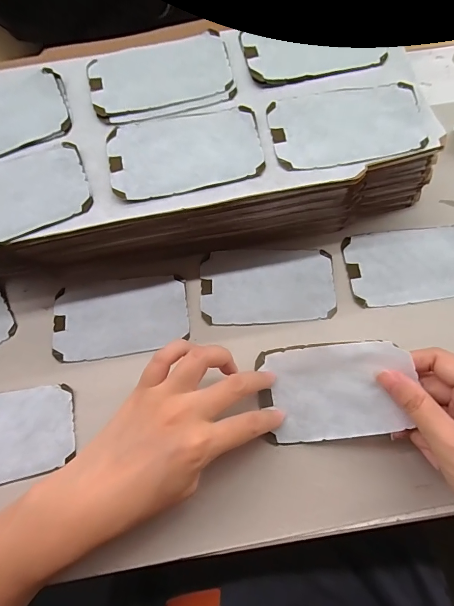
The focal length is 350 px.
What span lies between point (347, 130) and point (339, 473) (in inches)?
10.67

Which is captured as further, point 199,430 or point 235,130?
point 235,130

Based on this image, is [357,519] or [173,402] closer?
[173,402]

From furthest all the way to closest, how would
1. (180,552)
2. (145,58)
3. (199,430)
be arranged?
(145,58)
(180,552)
(199,430)

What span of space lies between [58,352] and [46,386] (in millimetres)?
30

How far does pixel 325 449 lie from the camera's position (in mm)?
275

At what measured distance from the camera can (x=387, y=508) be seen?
265 millimetres

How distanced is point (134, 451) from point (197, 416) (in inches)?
1.78

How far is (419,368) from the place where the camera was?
0.250 m

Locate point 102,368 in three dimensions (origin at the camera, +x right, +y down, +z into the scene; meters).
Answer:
(-0.108, 0.057, 0.307)

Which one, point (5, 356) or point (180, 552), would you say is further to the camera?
point (5, 356)

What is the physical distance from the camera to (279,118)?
0.964 ft

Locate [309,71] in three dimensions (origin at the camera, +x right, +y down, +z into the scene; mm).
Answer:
(72, -202, 308)

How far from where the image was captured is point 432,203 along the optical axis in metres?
0.344

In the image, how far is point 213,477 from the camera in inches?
10.82

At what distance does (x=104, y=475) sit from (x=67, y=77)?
0.321 m

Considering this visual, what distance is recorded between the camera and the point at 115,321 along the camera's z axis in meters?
0.317

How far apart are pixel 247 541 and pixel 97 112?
0.363m

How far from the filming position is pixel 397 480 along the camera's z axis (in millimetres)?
270

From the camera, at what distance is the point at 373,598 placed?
34.7 cm

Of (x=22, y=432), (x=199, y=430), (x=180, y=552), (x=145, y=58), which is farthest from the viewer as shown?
(x=145, y=58)

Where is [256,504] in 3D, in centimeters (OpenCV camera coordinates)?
(2.2, 15.5, 27.1)

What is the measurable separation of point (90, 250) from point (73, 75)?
0.154 meters
